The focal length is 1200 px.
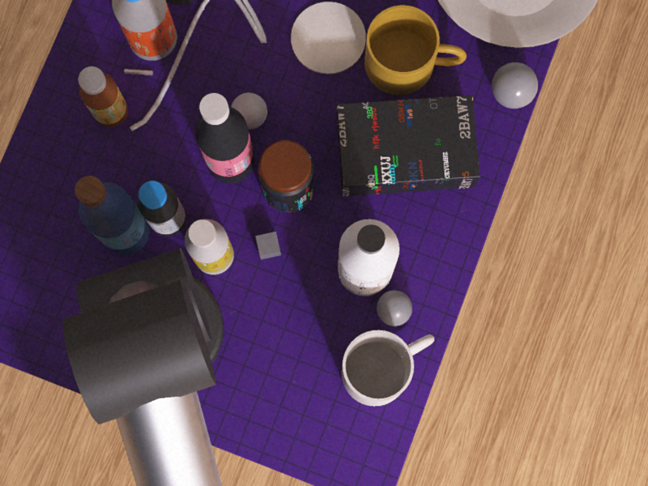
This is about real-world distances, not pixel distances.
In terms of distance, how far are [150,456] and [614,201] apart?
1.420 meters

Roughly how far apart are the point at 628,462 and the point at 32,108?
1.309 metres

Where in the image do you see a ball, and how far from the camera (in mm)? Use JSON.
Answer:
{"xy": [251, 109], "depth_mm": 1471}

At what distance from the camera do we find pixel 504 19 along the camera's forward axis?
1531 mm

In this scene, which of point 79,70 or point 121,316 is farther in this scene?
point 79,70

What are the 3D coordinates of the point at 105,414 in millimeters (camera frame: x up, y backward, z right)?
(-156, -1097, -199)

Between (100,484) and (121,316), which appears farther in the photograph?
(100,484)

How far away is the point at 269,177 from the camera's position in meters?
1.378

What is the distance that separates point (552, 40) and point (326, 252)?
1.274 ft

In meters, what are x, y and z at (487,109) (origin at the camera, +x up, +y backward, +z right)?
(0.168, -1.516, 0.206)

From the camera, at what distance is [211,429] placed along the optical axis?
4.742 ft

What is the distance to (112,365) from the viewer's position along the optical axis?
3.527 ft

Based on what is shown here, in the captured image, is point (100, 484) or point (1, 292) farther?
point (100, 484)

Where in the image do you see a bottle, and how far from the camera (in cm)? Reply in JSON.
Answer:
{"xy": [102, 97], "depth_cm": 141.4}

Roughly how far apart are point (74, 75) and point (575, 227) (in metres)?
1.137

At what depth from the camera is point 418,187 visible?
1475 mm

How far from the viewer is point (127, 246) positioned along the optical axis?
1.437 m

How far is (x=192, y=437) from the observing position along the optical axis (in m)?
1.141

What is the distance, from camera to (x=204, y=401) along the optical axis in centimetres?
145.1
